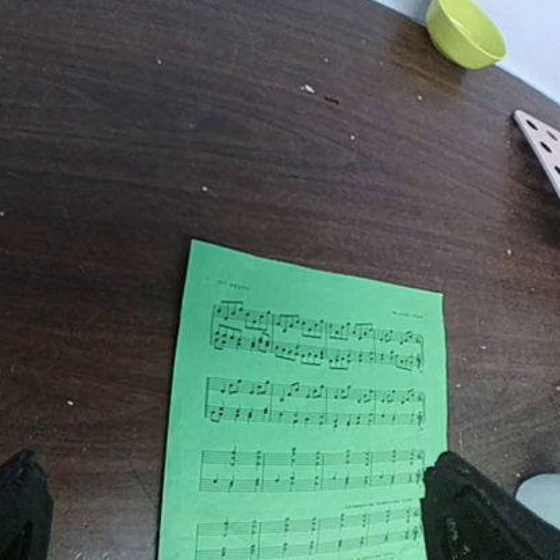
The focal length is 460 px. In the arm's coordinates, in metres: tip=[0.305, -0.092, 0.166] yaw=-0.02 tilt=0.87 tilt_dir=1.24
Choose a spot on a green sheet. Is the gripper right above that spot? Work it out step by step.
Green sheet: at (314, 438)
Spot straight below the gripper: (137, 449)
Offset right in the image: about 0.109 m
Offset up in the image: about 0.006 m
Image right, in the arm's axes = (cos(yaw), sin(yaw)) = (cos(-0.02), sin(-0.02)) = (1.000, -0.020)
Image up, in the arm's axes = (-sin(yaw), cos(yaw)) = (0.020, 1.000)
Move = offset right * image right + offset up * image up = 0.109 * (1.000, -0.020) + 0.006 * (0.020, 1.000) = (0.109, 0.004) m
Target = tip + move = (0.305, -0.092) + (0.109, 0.004) = (0.414, -0.088) m
Distance to move = sqrt(0.109^2 + 0.004^2) = 0.109 m
Lined up (within 0.02 m)? 0.109 >= 0.02, so no
